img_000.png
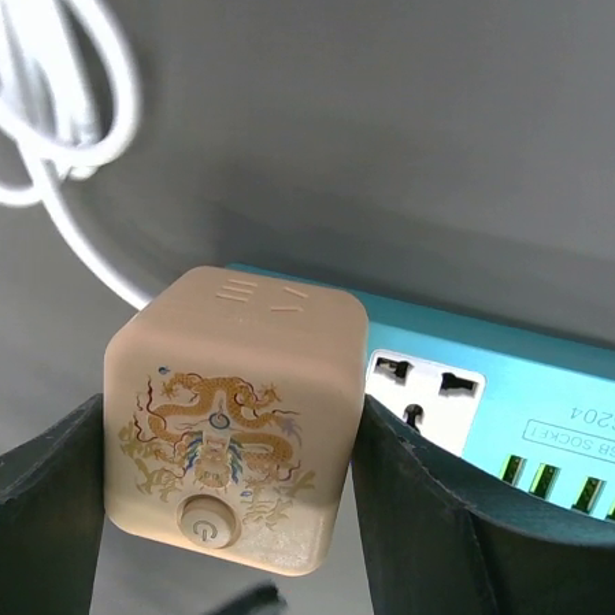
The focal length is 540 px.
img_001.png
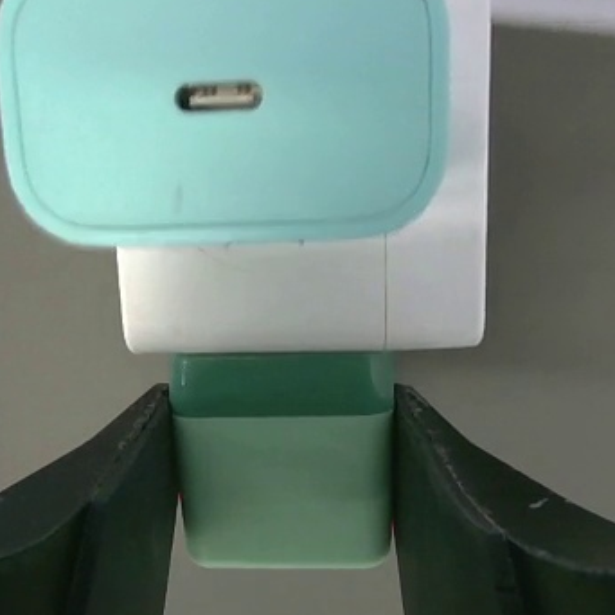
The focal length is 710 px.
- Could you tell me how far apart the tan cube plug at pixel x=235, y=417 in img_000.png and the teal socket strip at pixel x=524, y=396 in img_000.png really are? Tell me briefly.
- I'd say 98 millimetres.
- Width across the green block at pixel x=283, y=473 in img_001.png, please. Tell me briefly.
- About 38 millimetres, judging by the image.
